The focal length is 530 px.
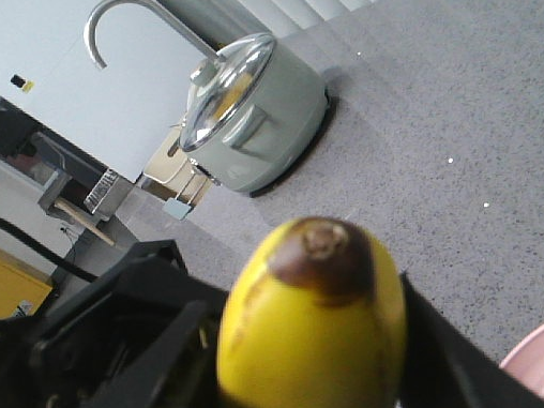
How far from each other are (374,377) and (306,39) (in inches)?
46.91

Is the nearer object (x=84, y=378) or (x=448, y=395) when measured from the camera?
(x=448, y=395)

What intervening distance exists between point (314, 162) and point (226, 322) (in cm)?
70.5

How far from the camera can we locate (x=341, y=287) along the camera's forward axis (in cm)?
7.9

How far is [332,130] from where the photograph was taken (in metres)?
0.802

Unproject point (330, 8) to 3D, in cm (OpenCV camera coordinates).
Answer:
(12.6, -42.1, 112.6)

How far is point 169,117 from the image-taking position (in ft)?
6.116

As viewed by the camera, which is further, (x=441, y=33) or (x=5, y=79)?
(x=5, y=79)

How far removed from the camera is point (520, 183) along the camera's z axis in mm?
444

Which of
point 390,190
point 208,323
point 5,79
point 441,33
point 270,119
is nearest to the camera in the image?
point 208,323

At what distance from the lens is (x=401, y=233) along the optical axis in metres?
0.529

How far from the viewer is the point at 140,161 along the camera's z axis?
187.7 cm

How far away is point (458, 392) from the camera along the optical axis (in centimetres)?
7.4

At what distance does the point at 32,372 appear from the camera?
0.160 m

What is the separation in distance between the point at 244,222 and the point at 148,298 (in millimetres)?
680

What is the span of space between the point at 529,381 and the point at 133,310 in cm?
26.2

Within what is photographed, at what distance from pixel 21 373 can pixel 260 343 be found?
0.106m

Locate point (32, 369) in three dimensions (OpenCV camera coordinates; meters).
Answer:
(-0.070, 0.048, 0.160)

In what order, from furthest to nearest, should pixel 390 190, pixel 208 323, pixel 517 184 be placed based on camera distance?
pixel 390 190
pixel 517 184
pixel 208 323

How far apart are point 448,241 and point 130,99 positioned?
1.533 m

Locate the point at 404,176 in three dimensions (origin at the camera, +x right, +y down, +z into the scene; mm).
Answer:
(148, -31, 583)

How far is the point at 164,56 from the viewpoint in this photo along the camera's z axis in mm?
1804

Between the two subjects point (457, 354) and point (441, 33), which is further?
point (441, 33)
